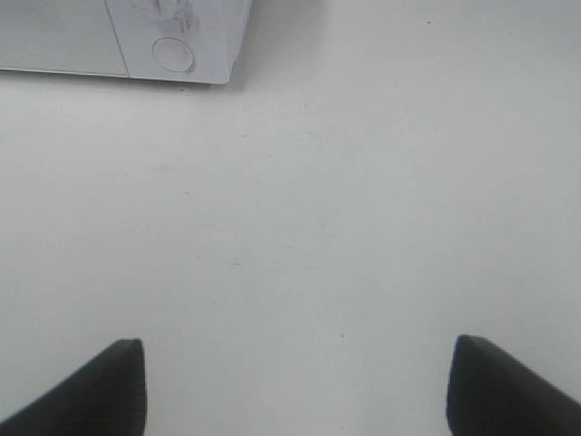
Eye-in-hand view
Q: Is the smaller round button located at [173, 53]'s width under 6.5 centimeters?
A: yes
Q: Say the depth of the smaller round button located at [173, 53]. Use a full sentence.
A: In this image, the depth of the smaller round button located at [173, 53] is roughly 465 millimeters.
